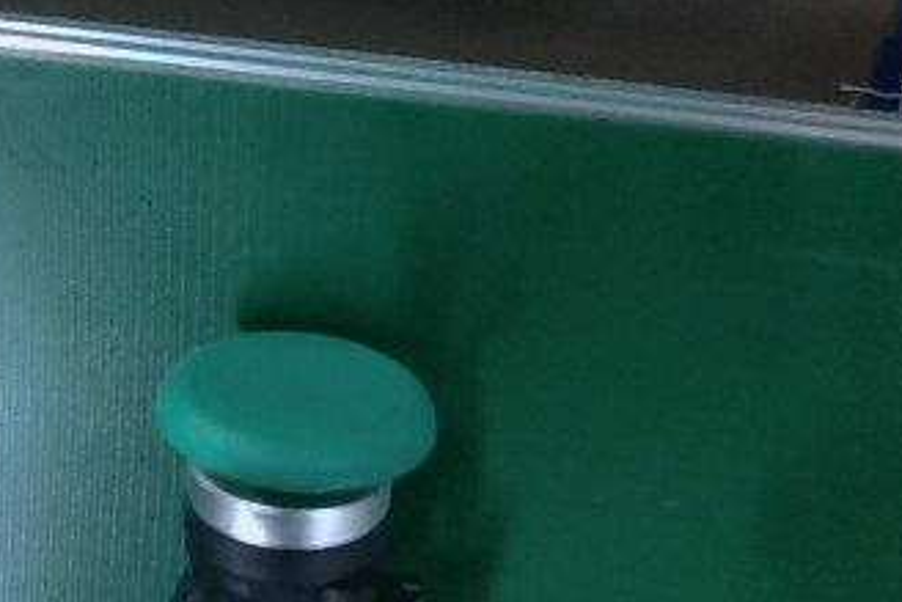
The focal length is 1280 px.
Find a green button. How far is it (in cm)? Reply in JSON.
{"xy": [281, 413], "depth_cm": 17.0}
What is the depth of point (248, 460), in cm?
16.5
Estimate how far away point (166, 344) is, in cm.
19.3
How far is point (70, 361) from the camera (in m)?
0.196
